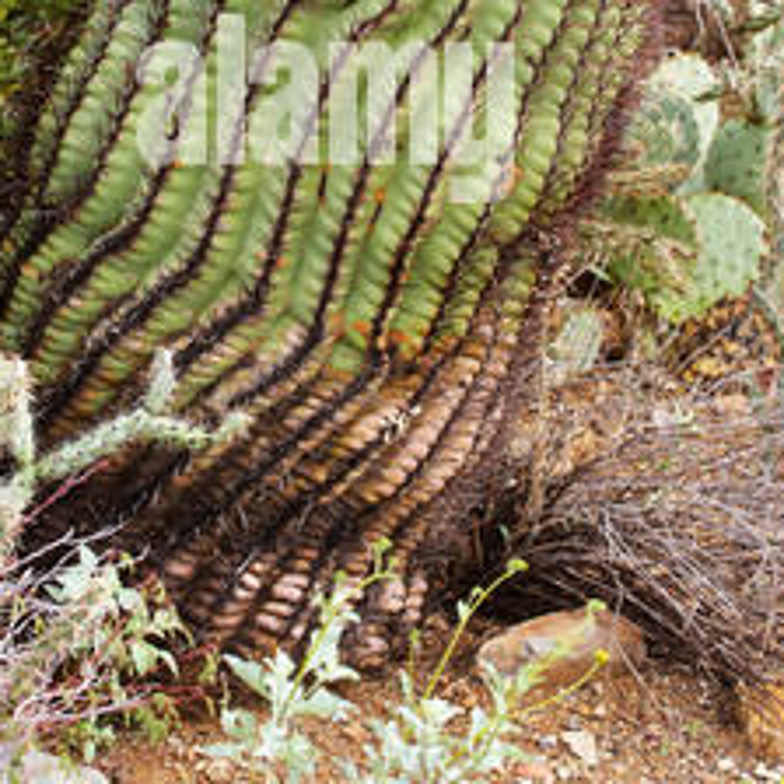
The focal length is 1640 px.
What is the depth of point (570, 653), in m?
2.459
